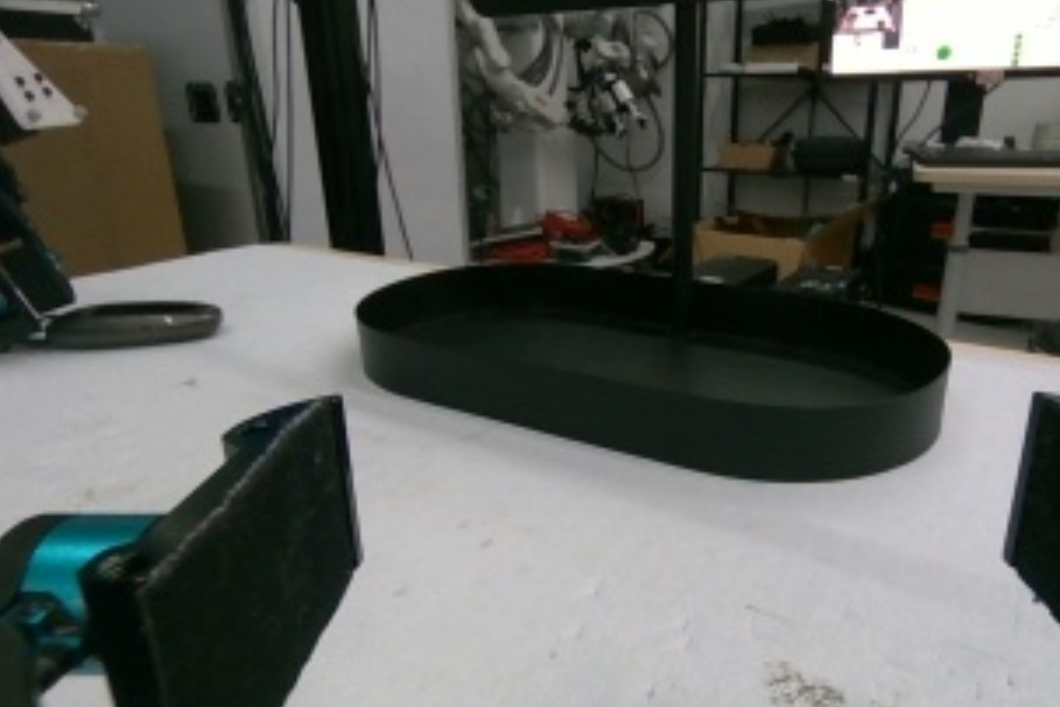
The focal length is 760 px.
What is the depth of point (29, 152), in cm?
170.0
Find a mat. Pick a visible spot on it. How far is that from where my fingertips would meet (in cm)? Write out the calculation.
Where the fingertips would meet: pixel (661, 446), depth ≈ 11.2 cm
Mat: pixel (648, 411), depth ≈ 28.7 cm
Ahead = object depth − fingertip depth = 28.7 − 11.2 = 17.5 cm
Right of the fingertips ≈ 0.9 cm
Down from the fingertips ≈ -0.3 cm
Distance = √(ahead² + right² + down²) = √(17.5² + 0.9² + (-0.3)²) = 17.5 cm
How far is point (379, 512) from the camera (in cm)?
26.2
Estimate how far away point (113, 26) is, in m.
2.20
